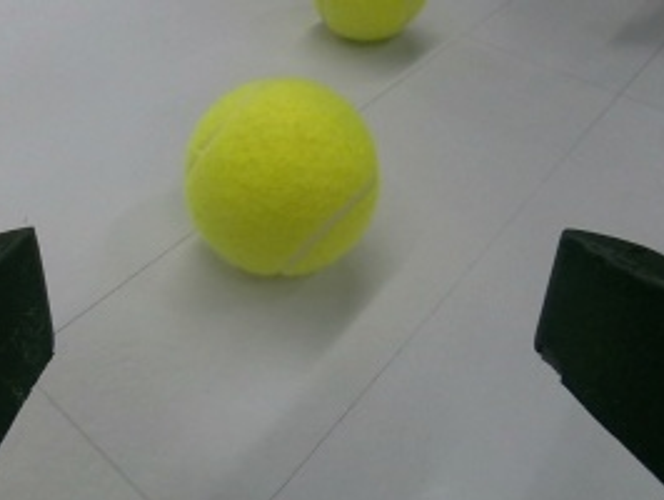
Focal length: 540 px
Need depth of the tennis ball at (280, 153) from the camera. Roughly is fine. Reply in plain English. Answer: Judging by eye, the tennis ball at (280, 153) is 16 centimeters from the camera.
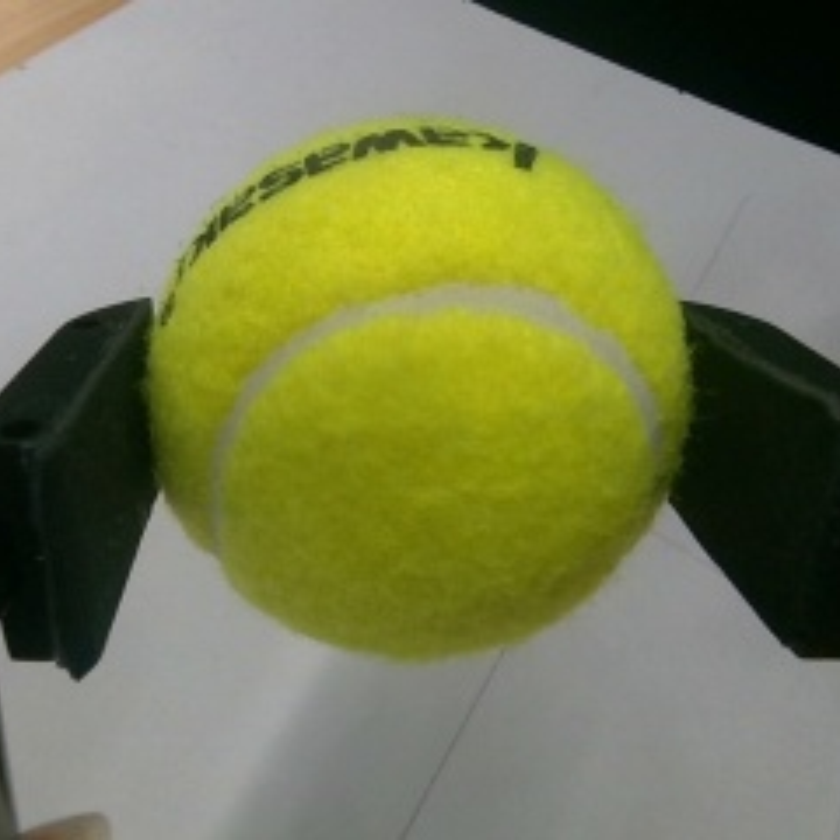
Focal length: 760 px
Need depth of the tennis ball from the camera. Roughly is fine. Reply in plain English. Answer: Judging by eye, the tennis ball is 6 centimeters from the camera.
